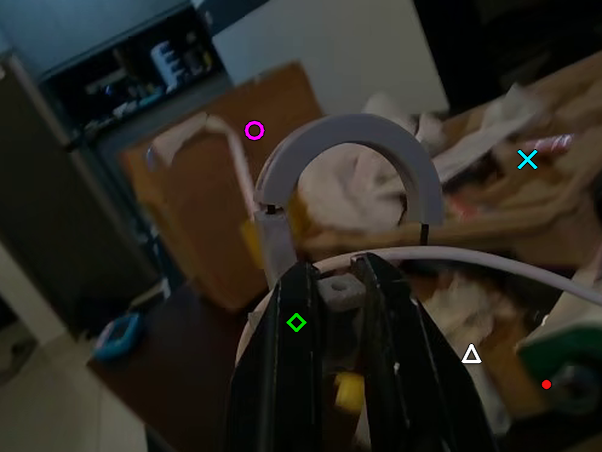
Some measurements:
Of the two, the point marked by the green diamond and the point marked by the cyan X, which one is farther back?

the point marked by the cyan X

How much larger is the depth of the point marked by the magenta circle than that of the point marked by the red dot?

28.9 centimetres

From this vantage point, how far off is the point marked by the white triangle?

35.2 centimetres

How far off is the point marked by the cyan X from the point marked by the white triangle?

16.3 centimetres

